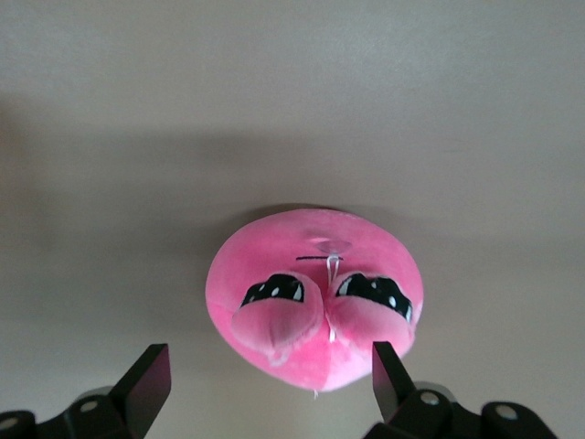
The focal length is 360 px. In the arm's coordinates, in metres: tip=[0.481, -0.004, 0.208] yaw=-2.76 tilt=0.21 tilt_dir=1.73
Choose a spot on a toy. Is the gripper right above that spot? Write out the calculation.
Toy: at (309, 285)
Going straight down, the gripper lands at: (280, 290)
Gap right in the picture ~ 0.018 m
Gap up in the picture ~ -0.001 m
Picture right, in the arm's axes = (cos(yaw), sin(yaw)) = (cos(-2.76), sin(-2.76)) = (-0.928, -0.372)
Picture up, in the arm's axes = (-sin(yaw), cos(yaw)) = (0.372, -0.928)
Move = gap right * picture right + gap up * picture up = 0.018 * (-0.928, -0.372) + (-0.001) * (0.372, -0.928) = (-0.017, -0.006) m
Target = tip + move = (0.481, -0.004) + (-0.017, -0.006) = (0.464, -0.010) m
Distance to move = sqrt((-0.017)**2 + (-0.006)**2) = 0.018 m
Lined up (within 0.02 m)? 0.018 < 0.02, so yes
